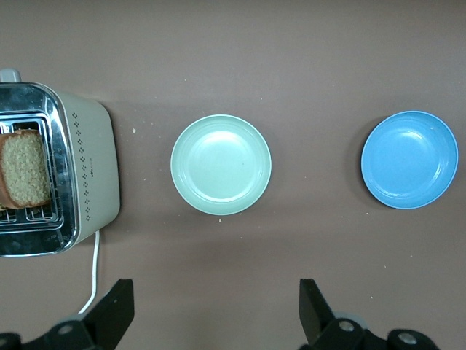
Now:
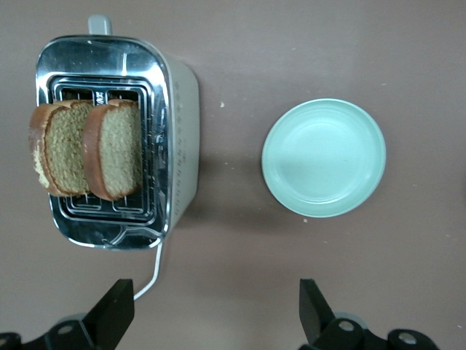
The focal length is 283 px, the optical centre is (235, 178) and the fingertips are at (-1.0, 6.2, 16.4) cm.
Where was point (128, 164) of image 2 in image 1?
[37, 180]
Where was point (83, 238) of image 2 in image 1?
[2, 249]
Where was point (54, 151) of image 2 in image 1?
out of view
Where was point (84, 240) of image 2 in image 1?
[4, 251]
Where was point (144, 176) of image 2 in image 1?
[51, 188]
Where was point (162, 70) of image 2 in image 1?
[56, 103]
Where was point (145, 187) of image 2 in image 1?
[53, 197]
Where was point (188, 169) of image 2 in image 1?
[102, 183]
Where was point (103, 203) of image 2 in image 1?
[17, 216]
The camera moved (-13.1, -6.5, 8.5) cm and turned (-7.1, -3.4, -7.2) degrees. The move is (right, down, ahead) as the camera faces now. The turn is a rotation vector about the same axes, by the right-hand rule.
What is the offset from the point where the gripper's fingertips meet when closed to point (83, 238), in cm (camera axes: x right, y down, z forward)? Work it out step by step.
Same point in image 1: (2, 249)
Lens distortion: small
Without the rotation = (2, 249) rotated by (7.1, 3.4, 7.2) degrees = (28, 184)
Disparity in x = 28 - 83 = -55 px
Pixels from centre = 28 - 235 = -207 px
Depth = (focal length · move right - pixels from centre · move ahead) / disparity = (283 · (-13.1) - (-207) · 8.5) / (-55) = (-3707.3 - (-1759.5)) / (-55) = -1947.8 / (-55) = 35.4 cm
Right of the camera ≈ -19.2 cm
Down from the camera ≈ 7.6 cm
From the fingertips = (right, down, depth) - fingertips = (-19.2, 7.6, 35.4) - (-1.0, 6.2, 16.4) = (-18.2, 1.4, 19.0) cm
Would closing now pinch that exact spot? no
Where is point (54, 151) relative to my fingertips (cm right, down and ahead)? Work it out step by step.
Same point in image 1: out of view, so can't triangulate
Estimated depth ≈ 28.7 cm
Right of the camera = (x - centre x) · depth / focal length = (54 - 235) · 28.7 / 283 = -18.4 cm
Down from the camera = (y - centre y) · depth / focal length = (151 - 178) · 28.7 / 283 = -2.7 cm
From the fingertips = (right, down, depth) - fingertips = (-18.4, -2.7, 28.7) - (-1.0, 6.2, 16.4) = (-17.4, -8.9, 12.3) cm
Would closing now pinch that exact spot? no
